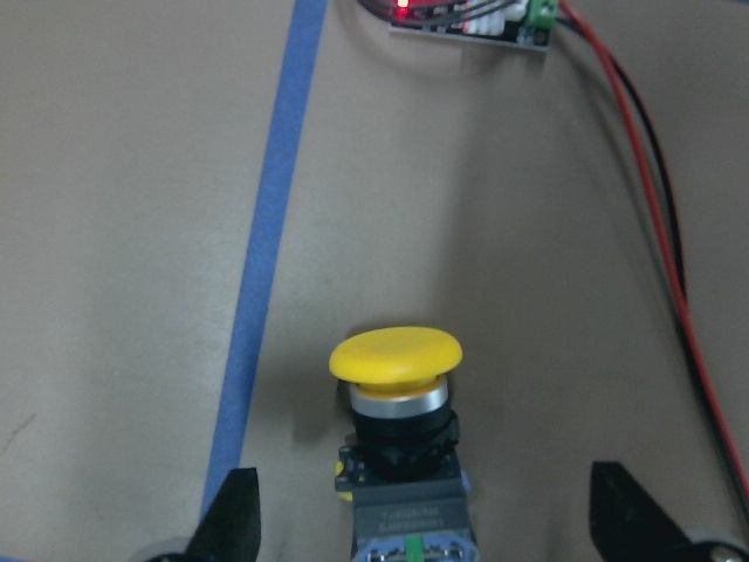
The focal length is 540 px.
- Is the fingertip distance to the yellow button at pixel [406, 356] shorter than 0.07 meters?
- Yes.
